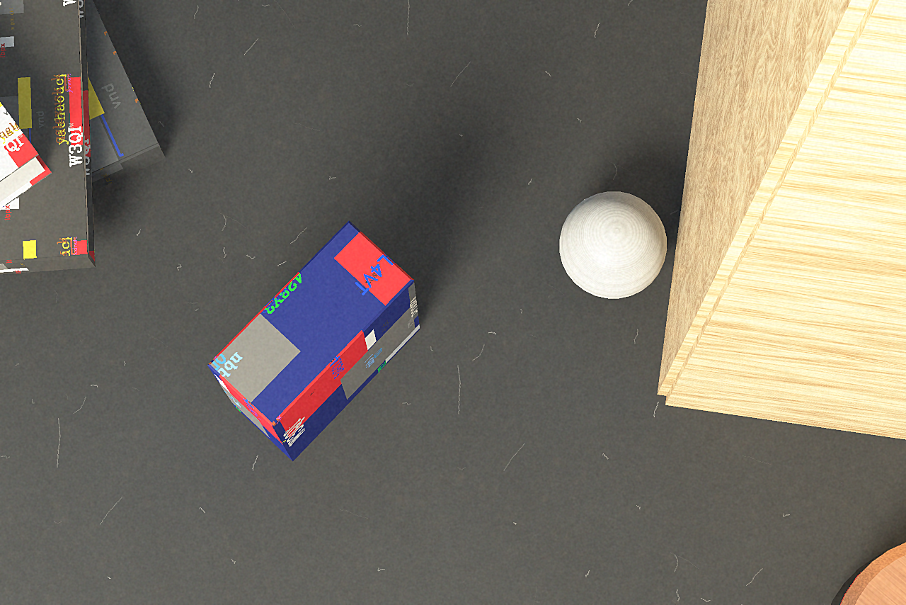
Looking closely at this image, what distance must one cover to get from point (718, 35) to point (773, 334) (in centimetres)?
13.2

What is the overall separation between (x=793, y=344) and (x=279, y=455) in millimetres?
218

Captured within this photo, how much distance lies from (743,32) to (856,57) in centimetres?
22.0

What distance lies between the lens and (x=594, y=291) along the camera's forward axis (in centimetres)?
76.3

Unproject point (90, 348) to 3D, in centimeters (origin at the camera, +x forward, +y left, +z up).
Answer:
(78.4, 13.7, -1.7)

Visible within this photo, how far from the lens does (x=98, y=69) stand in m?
0.789

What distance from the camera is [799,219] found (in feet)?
1.673

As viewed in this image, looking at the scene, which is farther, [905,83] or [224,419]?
[224,419]

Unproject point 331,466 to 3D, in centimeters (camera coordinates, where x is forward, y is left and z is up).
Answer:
(77.3, 4.5, -6.1)

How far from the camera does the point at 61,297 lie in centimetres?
78.8

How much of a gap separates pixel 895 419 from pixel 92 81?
12.74 inches

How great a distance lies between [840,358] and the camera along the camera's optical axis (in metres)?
0.655

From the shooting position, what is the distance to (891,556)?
0.731m

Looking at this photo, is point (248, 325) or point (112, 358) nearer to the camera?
point (248, 325)

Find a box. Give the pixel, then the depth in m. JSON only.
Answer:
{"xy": [319, 341], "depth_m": 0.699}

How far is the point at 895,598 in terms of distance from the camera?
72.6 centimetres

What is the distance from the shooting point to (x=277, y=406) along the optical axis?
694 mm

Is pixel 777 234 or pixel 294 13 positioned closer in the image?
pixel 777 234
